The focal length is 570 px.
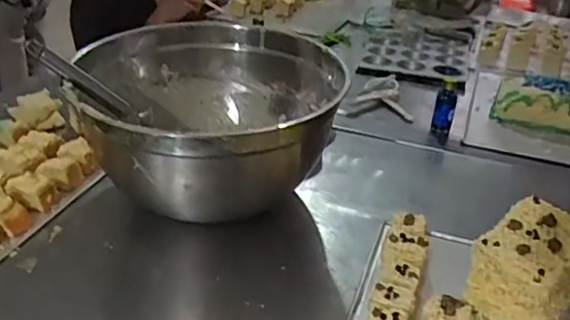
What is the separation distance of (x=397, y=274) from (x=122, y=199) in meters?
0.319

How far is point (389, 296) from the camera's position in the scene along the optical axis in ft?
1.741

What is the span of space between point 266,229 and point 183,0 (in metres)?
0.769

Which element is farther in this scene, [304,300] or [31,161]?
[31,161]

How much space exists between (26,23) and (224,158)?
53.82 inches

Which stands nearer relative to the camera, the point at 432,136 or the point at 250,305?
the point at 250,305

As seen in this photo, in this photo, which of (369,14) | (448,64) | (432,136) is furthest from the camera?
(369,14)

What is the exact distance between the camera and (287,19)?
138.3 cm

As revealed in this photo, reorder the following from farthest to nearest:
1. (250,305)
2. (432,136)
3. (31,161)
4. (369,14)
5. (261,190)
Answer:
1. (369,14)
2. (432,136)
3. (31,161)
4. (261,190)
5. (250,305)

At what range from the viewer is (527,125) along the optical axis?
0.906m

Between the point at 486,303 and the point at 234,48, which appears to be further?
the point at 234,48

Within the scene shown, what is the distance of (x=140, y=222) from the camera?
2.049 feet

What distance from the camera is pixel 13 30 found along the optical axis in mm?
1594

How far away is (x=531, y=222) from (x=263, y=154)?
271 mm

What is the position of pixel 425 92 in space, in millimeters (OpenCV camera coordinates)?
(253, -121, 1018)

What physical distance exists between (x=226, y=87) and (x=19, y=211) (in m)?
0.305

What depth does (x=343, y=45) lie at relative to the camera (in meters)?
1.236

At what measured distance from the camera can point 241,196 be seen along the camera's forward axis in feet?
1.992

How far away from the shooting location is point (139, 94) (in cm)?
74.9

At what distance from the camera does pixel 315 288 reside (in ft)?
1.910

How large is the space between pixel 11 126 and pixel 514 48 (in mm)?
920

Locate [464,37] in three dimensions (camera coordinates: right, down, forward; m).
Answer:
(0.407, -0.279, 1.286)

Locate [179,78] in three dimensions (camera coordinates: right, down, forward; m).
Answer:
(-0.141, -0.109, 0.758)
